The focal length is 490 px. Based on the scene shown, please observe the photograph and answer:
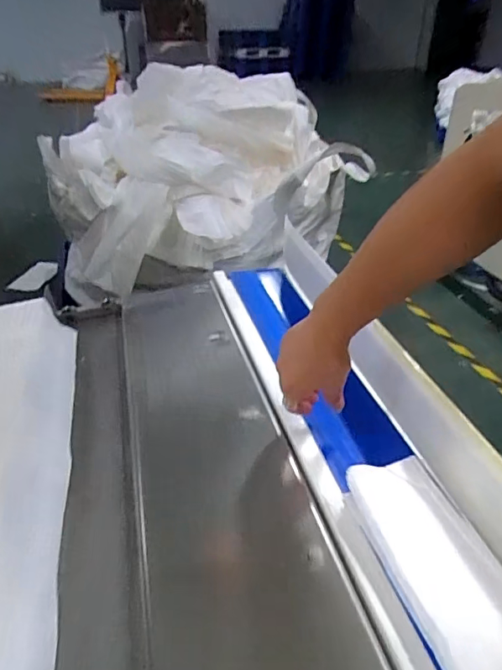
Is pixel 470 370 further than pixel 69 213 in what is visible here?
Yes

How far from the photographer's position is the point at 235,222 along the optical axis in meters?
1.287

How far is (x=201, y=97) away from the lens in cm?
118.3

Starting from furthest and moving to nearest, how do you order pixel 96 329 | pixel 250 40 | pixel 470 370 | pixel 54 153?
pixel 250 40 > pixel 470 370 > pixel 54 153 > pixel 96 329

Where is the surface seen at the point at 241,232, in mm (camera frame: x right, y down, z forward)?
(-25, -271, 1301)

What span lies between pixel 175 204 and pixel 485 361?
48.56 inches

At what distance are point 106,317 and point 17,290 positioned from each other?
146.5 centimetres

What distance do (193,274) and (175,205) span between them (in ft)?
0.631

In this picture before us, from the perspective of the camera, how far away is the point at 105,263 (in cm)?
130.4

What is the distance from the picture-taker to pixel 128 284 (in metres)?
1.357

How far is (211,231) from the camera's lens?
1.266 meters

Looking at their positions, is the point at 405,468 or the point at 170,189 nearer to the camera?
the point at 405,468

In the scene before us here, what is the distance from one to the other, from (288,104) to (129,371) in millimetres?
944

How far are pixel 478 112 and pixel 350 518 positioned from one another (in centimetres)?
233.9

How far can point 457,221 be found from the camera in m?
0.415

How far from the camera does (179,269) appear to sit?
1.344m

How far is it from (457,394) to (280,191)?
918mm

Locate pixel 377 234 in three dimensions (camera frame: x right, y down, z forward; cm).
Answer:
(11.5, -9.1, 44.7)

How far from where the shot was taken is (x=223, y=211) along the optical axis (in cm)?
127.4

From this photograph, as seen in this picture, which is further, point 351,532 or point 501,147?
point 351,532

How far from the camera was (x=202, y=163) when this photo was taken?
126.3 centimetres

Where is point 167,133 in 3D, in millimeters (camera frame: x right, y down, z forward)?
(-210, -505, 1238)

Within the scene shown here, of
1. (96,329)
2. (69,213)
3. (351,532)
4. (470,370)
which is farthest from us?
(470,370)
